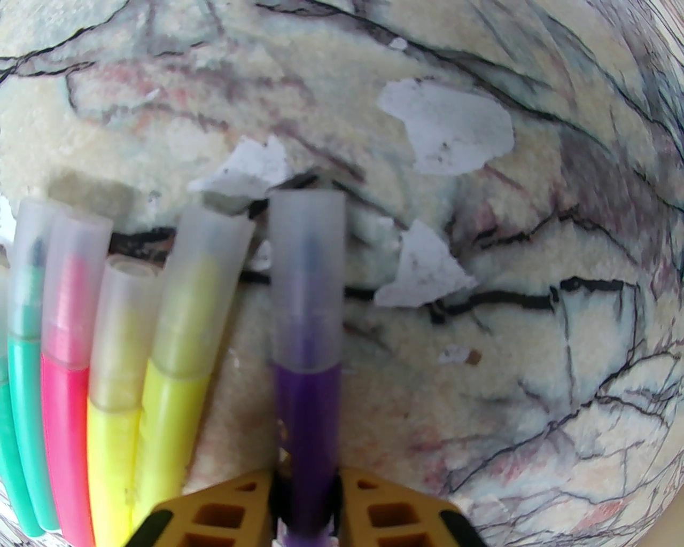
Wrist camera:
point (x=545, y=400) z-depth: 0.09 m
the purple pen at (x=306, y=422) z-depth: 0.07 m
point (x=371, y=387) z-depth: 0.09 m
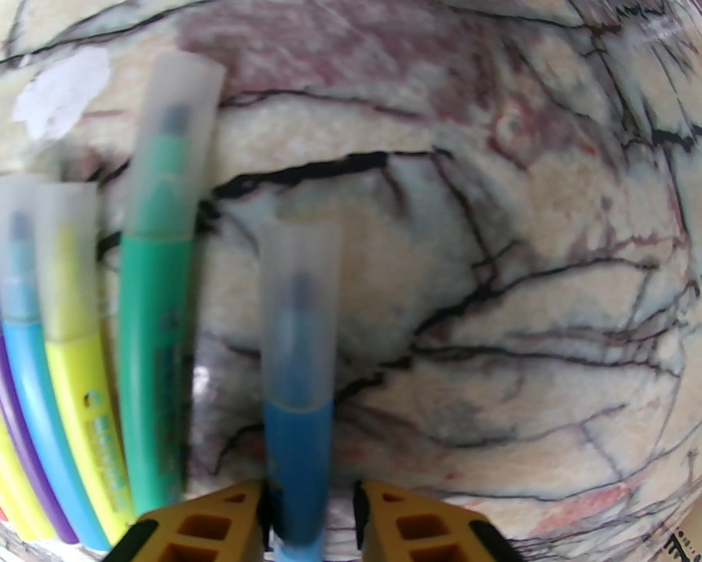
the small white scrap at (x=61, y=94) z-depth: 0.07 m
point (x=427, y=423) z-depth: 0.09 m
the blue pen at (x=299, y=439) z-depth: 0.07 m
